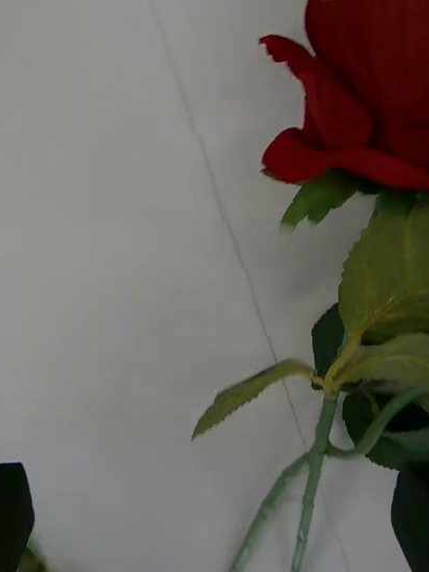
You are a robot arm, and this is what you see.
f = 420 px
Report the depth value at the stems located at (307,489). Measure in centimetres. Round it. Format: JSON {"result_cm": 21}
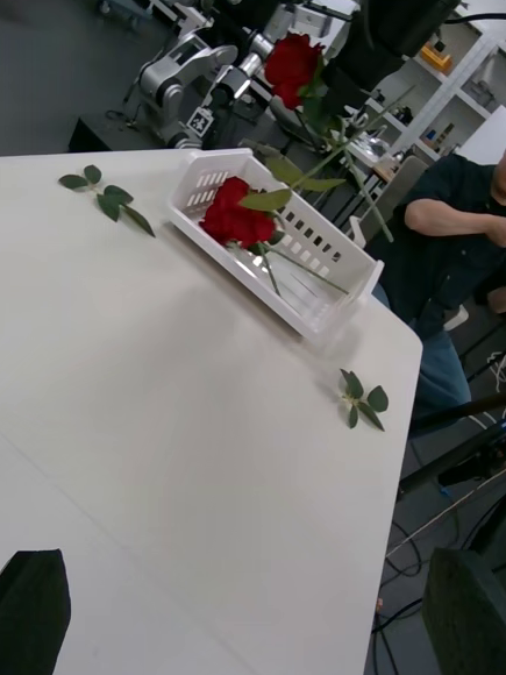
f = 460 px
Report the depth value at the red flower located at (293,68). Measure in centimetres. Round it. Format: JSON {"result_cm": 59}
